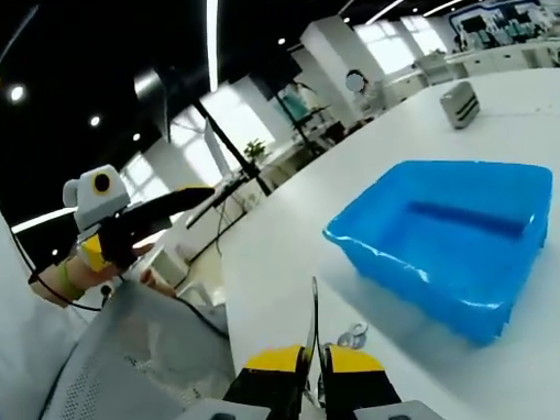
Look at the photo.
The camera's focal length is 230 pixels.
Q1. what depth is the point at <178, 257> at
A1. 4.2 m or so.

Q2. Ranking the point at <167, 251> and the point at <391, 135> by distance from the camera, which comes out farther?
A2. The more distant is the point at <167, 251>.

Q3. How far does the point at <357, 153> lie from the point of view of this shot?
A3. Maybe 0.6 m.

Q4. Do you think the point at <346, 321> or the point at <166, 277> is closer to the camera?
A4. The point at <346, 321> sits closer.

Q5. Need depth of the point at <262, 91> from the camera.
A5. About 2.0 m.

